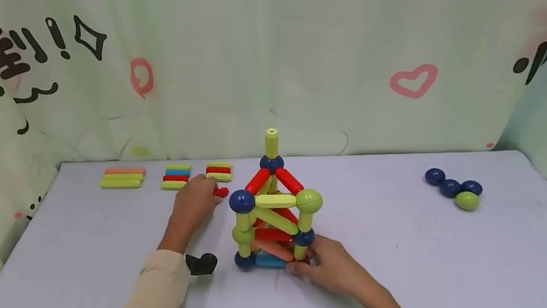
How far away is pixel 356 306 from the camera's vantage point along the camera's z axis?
549 mm

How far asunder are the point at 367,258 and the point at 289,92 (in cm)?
34.4

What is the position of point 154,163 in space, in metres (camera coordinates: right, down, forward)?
(-0.265, 0.025, 0.754)

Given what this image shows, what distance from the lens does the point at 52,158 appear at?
70.7 centimetres

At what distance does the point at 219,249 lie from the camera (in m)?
0.596

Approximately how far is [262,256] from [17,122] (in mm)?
506

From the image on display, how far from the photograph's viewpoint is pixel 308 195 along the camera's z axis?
46.4 cm

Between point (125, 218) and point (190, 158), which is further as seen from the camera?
point (190, 158)

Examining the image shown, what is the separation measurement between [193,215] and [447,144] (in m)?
0.586

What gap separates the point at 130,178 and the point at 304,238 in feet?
1.315

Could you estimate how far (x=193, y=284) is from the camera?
56.4 cm

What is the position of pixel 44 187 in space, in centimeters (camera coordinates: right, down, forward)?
(-48.1, 8.1, 68.5)

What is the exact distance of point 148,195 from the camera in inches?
26.86

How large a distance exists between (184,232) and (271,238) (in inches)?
5.30

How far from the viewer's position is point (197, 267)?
1.711 feet

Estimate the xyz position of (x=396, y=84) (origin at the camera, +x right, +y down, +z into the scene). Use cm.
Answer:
(22.9, -14.7, 69.9)

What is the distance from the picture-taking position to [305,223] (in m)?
0.499

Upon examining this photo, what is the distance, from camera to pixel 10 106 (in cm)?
55.5

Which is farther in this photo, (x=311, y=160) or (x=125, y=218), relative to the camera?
(x=311, y=160)

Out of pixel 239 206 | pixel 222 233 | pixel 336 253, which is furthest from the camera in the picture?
pixel 222 233

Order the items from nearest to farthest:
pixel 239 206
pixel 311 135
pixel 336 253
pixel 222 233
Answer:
pixel 239 206, pixel 336 253, pixel 222 233, pixel 311 135

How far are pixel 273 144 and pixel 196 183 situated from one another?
0.220 meters

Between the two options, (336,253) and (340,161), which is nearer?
(336,253)
